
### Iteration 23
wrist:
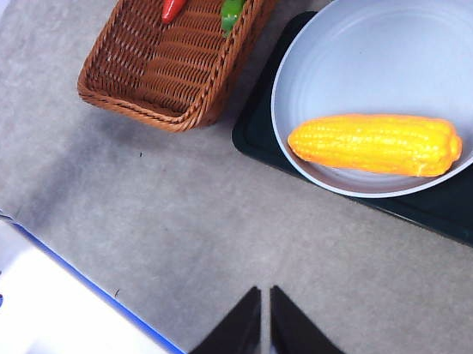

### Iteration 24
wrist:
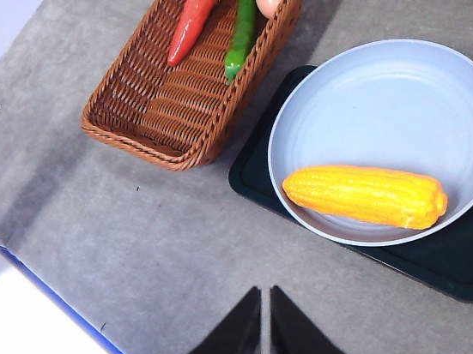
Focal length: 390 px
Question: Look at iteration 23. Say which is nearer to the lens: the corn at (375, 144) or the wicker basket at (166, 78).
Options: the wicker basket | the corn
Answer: the corn

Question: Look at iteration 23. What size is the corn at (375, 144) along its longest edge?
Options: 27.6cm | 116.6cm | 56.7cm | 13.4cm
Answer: 13.4cm

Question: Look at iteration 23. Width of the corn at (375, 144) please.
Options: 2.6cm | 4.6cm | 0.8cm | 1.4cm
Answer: 4.6cm

